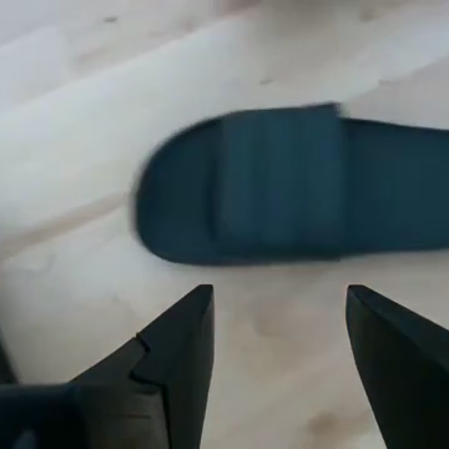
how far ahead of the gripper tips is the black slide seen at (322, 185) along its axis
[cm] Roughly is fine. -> 11
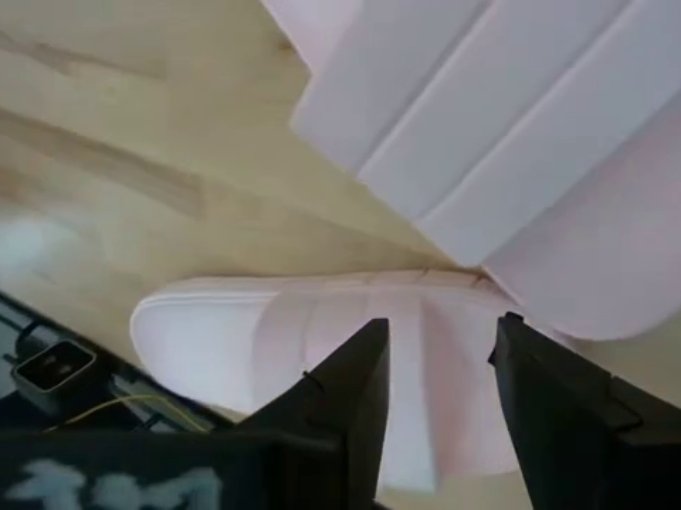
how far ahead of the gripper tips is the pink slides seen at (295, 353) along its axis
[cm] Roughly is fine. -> 6
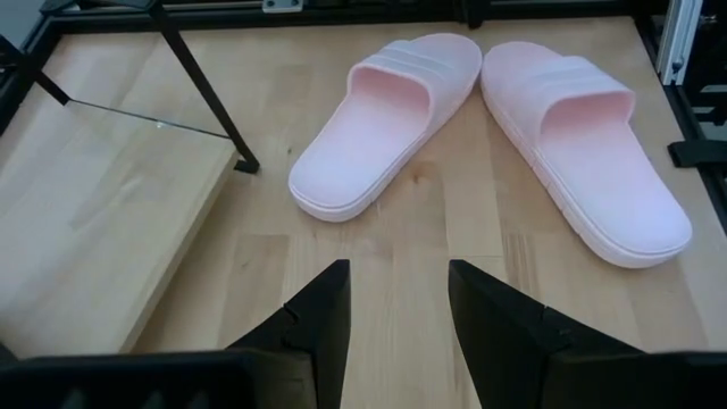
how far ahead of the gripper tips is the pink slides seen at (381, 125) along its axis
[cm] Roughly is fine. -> 26
